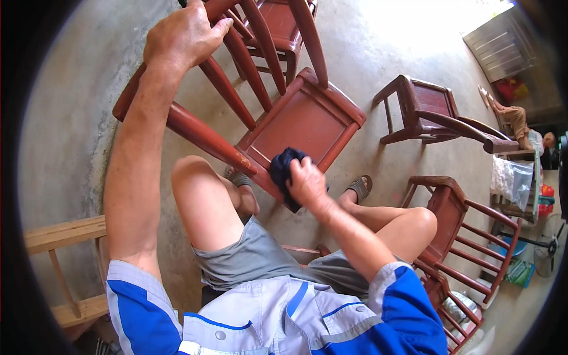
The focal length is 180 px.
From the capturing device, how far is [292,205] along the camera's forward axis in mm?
505

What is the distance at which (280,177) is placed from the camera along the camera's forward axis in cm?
47.3

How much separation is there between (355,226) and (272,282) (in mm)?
207

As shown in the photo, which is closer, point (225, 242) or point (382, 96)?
point (225, 242)

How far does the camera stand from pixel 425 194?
0.895m

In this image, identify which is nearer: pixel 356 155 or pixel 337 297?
pixel 337 297

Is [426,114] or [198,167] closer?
[198,167]

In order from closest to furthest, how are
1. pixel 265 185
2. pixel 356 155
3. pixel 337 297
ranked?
pixel 337 297, pixel 265 185, pixel 356 155

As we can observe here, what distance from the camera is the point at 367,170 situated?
33.29 inches

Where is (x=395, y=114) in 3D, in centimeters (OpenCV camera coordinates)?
(54.6, -36.3, 86.0)

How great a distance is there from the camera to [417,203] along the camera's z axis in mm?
883

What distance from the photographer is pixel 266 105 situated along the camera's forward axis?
0.444 meters

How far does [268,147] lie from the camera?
1.633 feet

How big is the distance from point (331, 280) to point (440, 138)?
0.936 m

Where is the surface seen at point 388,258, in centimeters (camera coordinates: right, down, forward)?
(18.6, 16.0, 31.3)

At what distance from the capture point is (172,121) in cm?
21.0

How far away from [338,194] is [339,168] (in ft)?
0.396

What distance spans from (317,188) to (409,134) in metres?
0.484

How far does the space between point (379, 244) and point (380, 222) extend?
0.184 meters

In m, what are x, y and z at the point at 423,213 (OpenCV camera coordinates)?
(0.332, 0.088, 0.389)

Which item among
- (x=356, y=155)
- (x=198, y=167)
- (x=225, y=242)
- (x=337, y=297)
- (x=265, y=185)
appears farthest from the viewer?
(x=356, y=155)

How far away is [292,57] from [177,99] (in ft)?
2.089

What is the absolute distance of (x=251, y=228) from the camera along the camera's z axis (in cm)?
45.1
